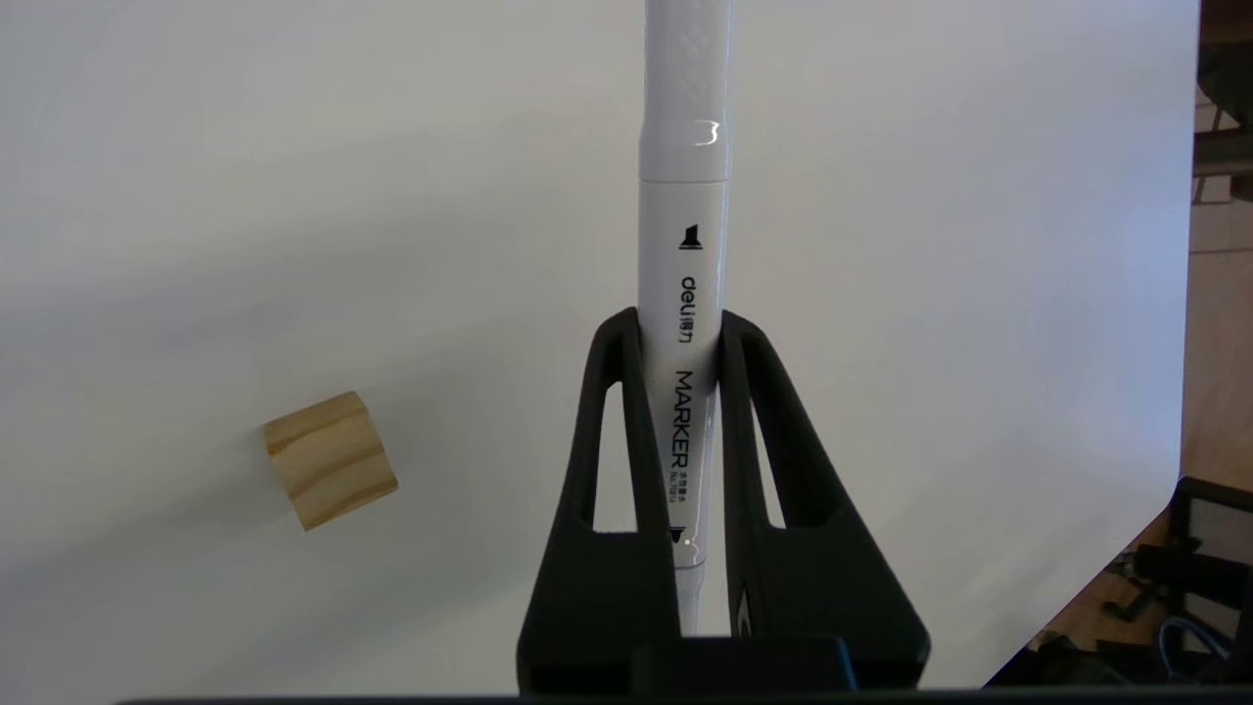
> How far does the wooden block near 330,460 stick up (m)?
0.024 meters
